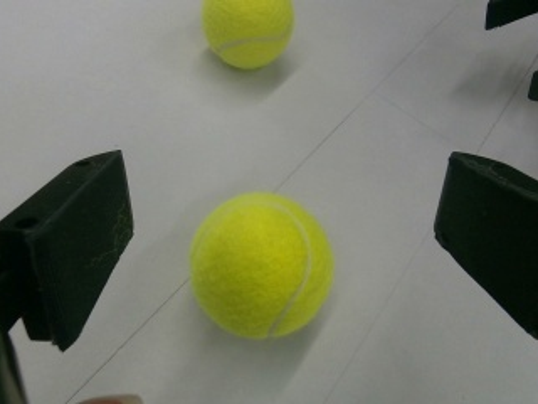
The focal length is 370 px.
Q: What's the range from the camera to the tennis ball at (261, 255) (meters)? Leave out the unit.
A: 0.143
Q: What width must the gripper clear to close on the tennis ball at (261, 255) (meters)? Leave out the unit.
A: 0.060
